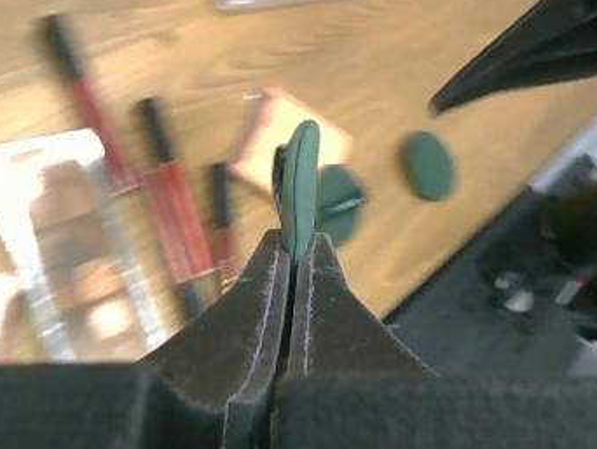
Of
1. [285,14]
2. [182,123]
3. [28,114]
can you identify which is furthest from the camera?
[285,14]

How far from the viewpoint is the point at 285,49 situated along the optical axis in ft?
1.50

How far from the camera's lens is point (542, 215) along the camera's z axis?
1.773 ft

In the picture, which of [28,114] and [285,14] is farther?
[285,14]

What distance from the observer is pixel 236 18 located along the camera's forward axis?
0.44 m

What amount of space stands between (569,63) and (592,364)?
338 mm

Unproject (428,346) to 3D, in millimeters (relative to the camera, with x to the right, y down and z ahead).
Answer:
(87, 80, 459)

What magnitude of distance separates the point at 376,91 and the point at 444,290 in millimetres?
151

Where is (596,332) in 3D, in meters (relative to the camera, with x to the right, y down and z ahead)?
(0.245, 0.088, 0.559)

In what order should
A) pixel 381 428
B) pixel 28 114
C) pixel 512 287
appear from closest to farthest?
pixel 381 428, pixel 28 114, pixel 512 287

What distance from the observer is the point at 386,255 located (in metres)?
0.46

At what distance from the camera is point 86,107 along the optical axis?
1.183 feet

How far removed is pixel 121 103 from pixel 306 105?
5.01 inches

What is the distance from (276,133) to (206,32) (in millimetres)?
78

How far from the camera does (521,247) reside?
1.715 ft

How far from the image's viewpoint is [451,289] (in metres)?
0.48

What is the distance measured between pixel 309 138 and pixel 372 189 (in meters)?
0.32

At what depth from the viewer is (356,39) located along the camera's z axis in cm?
49.7

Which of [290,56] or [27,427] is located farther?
[290,56]

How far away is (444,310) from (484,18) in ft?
0.91

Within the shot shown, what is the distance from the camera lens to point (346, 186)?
436 millimetres

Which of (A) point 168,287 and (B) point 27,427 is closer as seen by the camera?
(B) point 27,427

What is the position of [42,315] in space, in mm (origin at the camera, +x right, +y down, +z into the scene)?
(-118, 41, 326)
